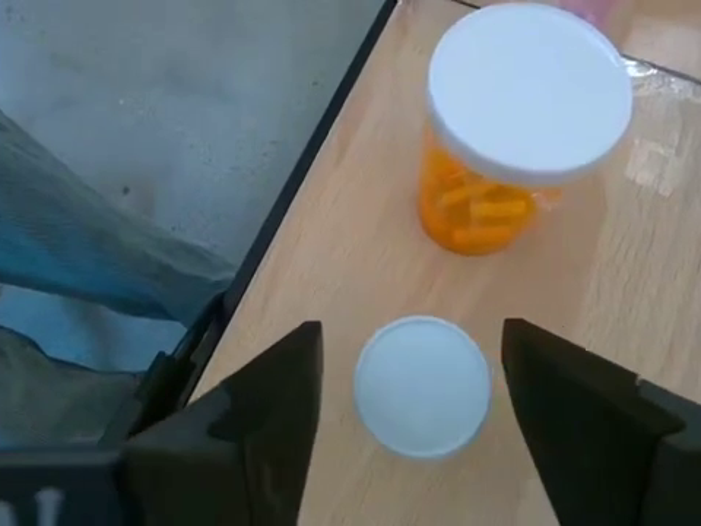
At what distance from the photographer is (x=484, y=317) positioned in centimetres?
15.4

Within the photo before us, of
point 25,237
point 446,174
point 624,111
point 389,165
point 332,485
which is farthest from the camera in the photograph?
point 25,237

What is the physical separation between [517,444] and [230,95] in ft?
3.825

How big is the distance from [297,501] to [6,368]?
588mm

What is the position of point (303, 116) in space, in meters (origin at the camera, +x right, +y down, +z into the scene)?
(-0.111, -0.346, 1.117)

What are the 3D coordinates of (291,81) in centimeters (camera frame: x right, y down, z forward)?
(-14.3, -44.4, 115.5)

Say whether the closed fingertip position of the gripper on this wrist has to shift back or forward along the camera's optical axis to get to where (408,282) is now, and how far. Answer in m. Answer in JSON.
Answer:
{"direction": "forward", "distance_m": 0.051}

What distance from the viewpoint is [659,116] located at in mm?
174

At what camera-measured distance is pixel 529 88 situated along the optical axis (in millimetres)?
101

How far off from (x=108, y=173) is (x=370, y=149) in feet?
3.608

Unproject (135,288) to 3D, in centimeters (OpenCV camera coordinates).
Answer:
(-26.9, 3.2, 60.4)

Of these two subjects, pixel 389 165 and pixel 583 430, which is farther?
pixel 389 165

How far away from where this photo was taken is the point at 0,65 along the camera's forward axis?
1220 millimetres

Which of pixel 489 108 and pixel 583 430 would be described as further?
pixel 489 108

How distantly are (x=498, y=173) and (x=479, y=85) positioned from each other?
0.065 ft

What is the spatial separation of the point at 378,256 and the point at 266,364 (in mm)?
88

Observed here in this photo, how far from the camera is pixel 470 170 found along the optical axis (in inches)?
4.23

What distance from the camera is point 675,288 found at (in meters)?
0.153

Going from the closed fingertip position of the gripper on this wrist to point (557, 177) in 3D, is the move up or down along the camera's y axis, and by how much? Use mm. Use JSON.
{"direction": "up", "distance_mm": 37}

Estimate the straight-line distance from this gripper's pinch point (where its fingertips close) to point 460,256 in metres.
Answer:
0.061

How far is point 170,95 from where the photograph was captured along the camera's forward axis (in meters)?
1.166

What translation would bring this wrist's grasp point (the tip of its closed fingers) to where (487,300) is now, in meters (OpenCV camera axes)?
(0.030, -0.006, 0.048)

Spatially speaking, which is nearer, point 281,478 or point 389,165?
point 281,478

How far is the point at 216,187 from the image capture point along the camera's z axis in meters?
1.080

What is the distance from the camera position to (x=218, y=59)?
1.193 meters

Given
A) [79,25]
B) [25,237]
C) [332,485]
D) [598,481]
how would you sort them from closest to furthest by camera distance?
[598,481]
[332,485]
[25,237]
[79,25]

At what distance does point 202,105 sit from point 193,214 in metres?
0.283
